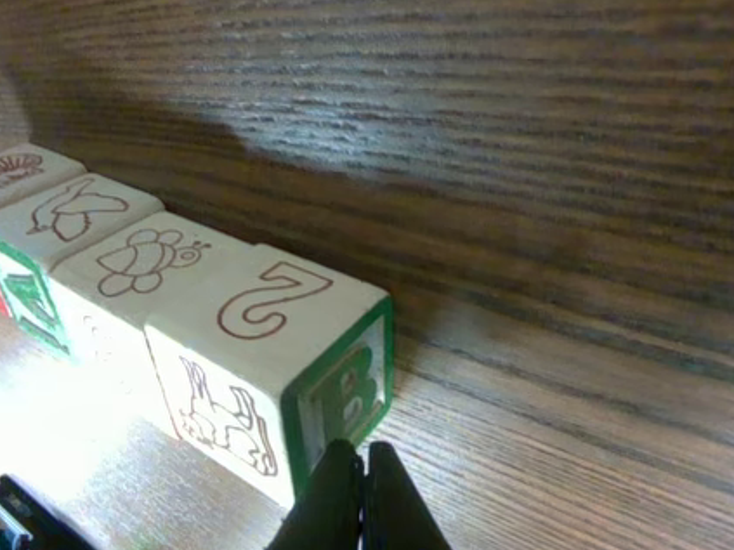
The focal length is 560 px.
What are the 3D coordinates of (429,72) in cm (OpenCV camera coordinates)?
(0.8, -2.7, 7.5)

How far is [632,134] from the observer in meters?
0.064

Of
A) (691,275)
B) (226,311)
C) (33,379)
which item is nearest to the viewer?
(691,275)

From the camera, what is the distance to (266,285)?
0.099m

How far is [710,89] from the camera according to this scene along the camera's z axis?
0.057 meters

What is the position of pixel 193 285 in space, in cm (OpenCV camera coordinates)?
(-3.1, 0.2, 10.0)

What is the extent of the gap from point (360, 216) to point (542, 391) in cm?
4.1

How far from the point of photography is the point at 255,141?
100 millimetres

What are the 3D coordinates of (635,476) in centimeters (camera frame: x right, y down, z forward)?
(4.1, 3.1, 8.7)

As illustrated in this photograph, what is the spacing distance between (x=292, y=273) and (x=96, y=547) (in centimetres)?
41.9

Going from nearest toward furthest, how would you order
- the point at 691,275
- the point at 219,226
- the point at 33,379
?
the point at 691,275, the point at 219,226, the point at 33,379

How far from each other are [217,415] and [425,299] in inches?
1.52

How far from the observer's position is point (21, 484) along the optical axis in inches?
19.36

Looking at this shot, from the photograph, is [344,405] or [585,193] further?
[344,405]

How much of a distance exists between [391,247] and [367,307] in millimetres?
11

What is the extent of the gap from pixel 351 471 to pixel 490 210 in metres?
0.041

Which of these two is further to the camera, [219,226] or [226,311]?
[219,226]

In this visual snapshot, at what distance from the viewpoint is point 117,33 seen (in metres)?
0.108

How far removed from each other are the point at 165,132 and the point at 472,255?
0.228 ft

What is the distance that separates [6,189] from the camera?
0.128m

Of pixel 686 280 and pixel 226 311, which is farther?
pixel 226 311

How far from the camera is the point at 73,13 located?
0.113 m

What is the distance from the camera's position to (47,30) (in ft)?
0.399
